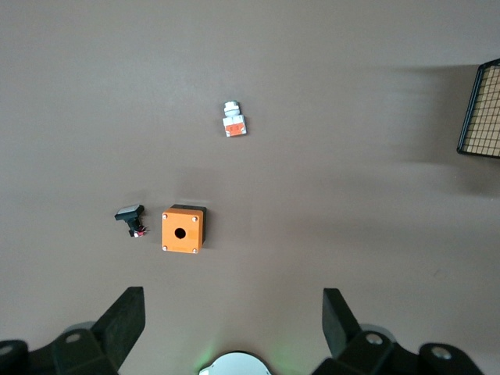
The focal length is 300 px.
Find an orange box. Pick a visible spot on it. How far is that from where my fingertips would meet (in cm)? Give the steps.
Where the fingertips would meet: at (233, 305), depth ≈ 16.4 cm
Orange box: at (183, 222), depth ≈ 56.9 cm
Ahead = object depth - fingertip depth = 56.9 - 16.4 = 40.5 cm
Right of the fingertips ≈ -12.0 cm
Down from the fingertips ≈ -0.3 cm
Straight-line distance = sqrt(ahead^2 + right^2 + down^2) = sqrt(40.5^2 + (-12.0)^2 + (-0.3)^2) = 42.2 cm
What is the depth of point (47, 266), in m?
0.683
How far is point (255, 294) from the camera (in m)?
0.660
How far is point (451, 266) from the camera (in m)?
0.613
